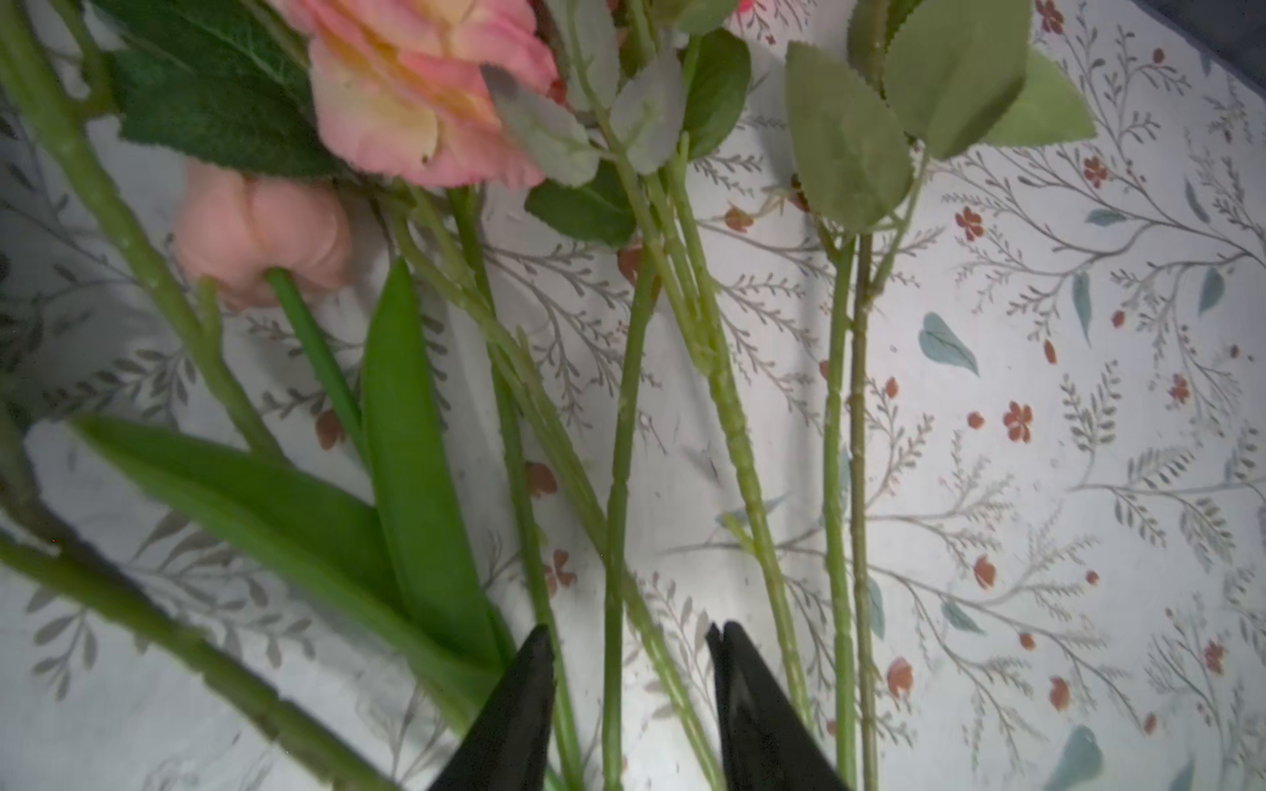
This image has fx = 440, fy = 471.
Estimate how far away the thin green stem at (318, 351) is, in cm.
9.6
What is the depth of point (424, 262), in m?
0.119
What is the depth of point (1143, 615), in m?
0.192
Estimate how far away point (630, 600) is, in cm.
13.5
